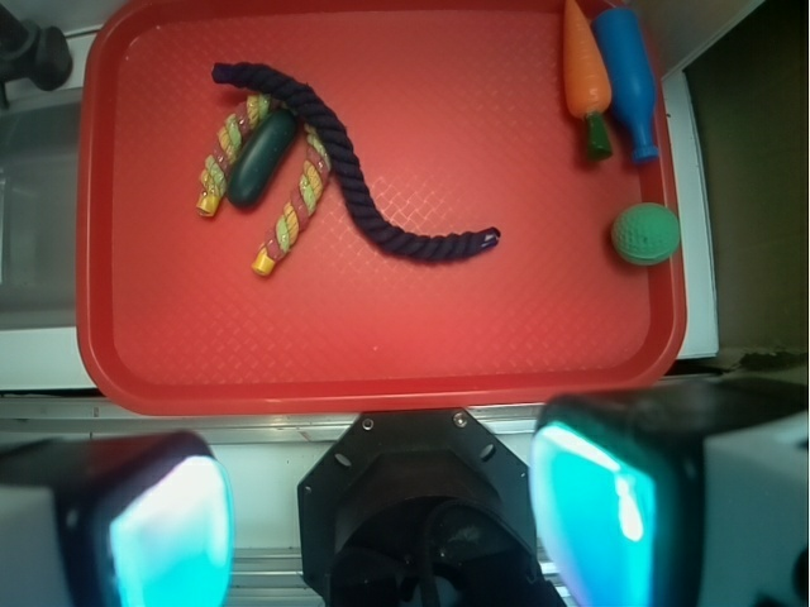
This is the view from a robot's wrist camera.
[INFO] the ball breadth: 41 millimetres
